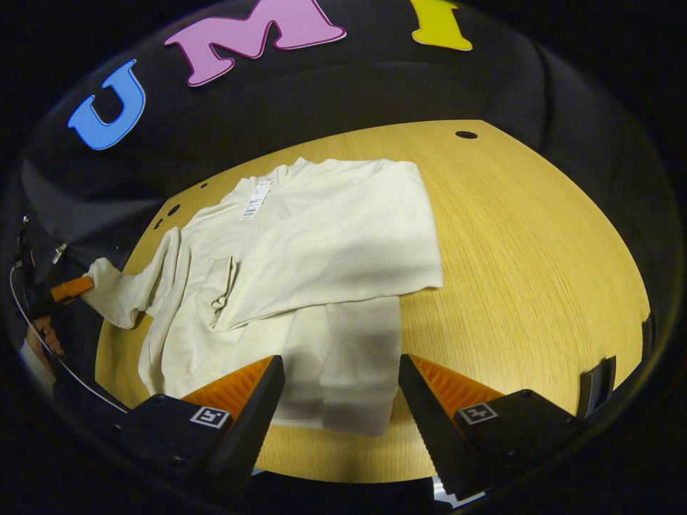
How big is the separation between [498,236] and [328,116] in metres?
0.527

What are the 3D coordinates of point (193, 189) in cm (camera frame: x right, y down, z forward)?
(-51.6, -27.0, 64.0)

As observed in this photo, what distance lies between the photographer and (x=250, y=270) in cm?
29.4

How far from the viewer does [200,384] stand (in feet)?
0.622

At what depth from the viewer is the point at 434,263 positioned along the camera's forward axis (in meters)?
0.226

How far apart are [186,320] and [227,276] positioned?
0.107 metres

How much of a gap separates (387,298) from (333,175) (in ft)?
0.952

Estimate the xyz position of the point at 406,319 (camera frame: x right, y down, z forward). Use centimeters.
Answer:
(6.2, 6.8, 21.1)

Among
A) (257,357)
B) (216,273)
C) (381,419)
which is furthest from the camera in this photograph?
(216,273)

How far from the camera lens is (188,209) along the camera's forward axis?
1.786ft

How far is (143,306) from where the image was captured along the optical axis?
0.305m

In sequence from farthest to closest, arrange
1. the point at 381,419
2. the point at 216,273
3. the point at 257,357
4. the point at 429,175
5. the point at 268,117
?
the point at 268,117 → the point at 429,175 → the point at 216,273 → the point at 257,357 → the point at 381,419

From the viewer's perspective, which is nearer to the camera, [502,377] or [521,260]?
[502,377]

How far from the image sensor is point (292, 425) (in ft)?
0.513

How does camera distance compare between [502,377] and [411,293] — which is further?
[411,293]

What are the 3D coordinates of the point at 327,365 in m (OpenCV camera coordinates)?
(-0.013, 0.107, 0.179)

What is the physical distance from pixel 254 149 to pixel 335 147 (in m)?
0.260

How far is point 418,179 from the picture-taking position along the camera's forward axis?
0.324 metres

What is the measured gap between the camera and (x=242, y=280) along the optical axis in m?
0.286

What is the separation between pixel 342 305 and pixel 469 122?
2.279 ft

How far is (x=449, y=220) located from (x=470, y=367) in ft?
0.671

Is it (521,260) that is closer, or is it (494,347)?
(494,347)

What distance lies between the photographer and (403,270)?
0.229 meters
